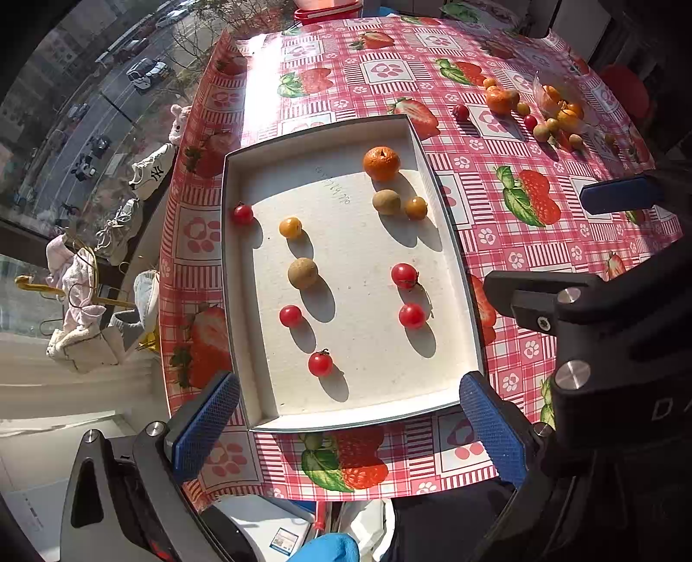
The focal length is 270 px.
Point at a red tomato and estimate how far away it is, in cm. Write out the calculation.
Location: (411, 317)
Edge pixels: (398, 316), (425, 316)
Size in pixels = 425 - 398 = 27 px
True size: about 2.3 cm
Depth = focal length * true size / size in pixels = 270 * 2.3 / 27 = 23.0 cm
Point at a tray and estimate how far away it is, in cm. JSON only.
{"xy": [390, 371], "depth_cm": 23.3}
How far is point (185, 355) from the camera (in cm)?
22.5
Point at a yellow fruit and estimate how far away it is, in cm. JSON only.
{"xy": [289, 227], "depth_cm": 24.2}
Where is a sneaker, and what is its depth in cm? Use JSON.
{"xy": [155, 166], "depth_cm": 70.1}
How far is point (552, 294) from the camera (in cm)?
6.6
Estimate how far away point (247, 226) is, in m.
0.267
